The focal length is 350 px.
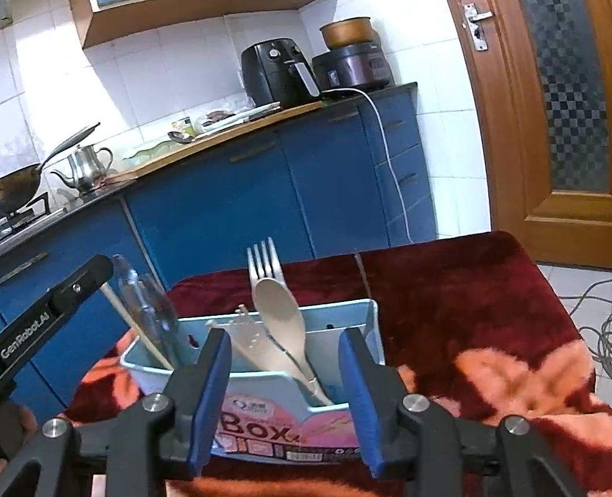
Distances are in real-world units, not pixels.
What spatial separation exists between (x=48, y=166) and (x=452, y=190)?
5.311 feet

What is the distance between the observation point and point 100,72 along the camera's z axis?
98.6 centimetres

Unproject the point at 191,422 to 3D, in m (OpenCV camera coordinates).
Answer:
(-0.027, 0.042, 0.074)

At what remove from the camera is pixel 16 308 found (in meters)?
0.547

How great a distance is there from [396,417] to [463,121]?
146.1cm

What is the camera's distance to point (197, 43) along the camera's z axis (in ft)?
3.962

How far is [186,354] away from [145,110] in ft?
3.769

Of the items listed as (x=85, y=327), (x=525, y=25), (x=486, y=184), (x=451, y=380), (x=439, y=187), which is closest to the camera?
(x=451, y=380)

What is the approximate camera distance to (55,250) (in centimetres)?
60.0

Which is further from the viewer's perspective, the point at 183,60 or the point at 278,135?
the point at 183,60

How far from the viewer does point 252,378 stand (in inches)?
7.55

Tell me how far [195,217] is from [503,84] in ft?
3.664

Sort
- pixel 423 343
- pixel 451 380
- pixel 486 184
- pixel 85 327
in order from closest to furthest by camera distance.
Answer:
pixel 451 380, pixel 423 343, pixel 85 327, pixel 486 184

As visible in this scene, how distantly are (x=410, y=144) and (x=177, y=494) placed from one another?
144.3 cm

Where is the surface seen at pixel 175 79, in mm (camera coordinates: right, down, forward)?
(-499, -661, 1179)

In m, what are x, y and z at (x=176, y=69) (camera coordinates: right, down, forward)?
(-0.497, -0.704, 1.174)

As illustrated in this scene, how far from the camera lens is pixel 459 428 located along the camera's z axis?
0.075m

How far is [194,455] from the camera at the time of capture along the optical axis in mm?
67

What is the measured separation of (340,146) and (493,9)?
0.772m

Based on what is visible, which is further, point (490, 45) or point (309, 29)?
point (309, 29)

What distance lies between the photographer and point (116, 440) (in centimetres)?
6.1

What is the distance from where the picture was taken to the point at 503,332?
28.7 cm

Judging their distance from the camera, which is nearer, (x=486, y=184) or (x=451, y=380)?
(x=451, y=380)
